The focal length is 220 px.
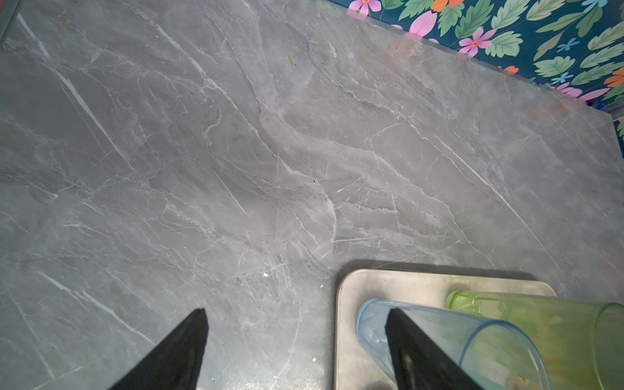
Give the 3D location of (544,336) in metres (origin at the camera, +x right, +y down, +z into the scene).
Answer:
(0.260, 0.139, 0.232)

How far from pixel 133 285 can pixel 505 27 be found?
0.696 m

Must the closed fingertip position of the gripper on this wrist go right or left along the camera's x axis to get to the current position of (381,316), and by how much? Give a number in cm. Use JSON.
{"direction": "right", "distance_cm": 8.6}

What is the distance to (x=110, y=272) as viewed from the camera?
21.6 cm

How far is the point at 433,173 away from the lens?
35.1 centimetres

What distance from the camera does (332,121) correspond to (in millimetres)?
320

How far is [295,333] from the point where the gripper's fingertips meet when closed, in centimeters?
18.2

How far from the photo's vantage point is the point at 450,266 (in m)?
0.323

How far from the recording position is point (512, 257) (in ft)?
1.178

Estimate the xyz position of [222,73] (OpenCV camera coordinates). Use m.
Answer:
(-0.102, -0.152, 0.290)

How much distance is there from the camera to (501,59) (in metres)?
0.470

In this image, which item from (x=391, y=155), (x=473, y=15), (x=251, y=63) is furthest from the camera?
(x=473, y=15)

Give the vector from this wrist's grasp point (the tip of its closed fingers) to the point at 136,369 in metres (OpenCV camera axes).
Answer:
(-0.048, -0.003, -0.029)

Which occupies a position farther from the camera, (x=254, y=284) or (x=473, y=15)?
(x=473, y=15)

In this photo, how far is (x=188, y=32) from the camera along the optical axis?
28.9 cm

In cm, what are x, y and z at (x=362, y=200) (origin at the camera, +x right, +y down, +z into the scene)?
(8.8, 0.5, 30.7)

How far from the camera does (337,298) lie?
0.263m

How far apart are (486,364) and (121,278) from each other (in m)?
0.337

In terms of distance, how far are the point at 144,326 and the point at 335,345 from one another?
20.2 cm

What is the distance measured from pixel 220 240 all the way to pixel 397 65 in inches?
15.32

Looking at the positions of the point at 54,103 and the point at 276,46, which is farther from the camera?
the point at 276,46

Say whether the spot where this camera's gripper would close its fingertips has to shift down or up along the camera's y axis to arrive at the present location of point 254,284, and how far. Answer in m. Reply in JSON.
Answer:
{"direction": "down", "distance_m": 0.042}

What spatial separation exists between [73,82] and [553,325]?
0.568m

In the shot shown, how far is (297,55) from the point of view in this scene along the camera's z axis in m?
0.328

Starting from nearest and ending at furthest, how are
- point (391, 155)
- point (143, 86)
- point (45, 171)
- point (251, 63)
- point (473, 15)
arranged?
point (45, 171) < point (143, 86) < point (251, 63) < point (391, 155) < point (473, 15)

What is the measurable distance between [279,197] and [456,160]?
0.311 m

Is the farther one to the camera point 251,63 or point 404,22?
point 404,22
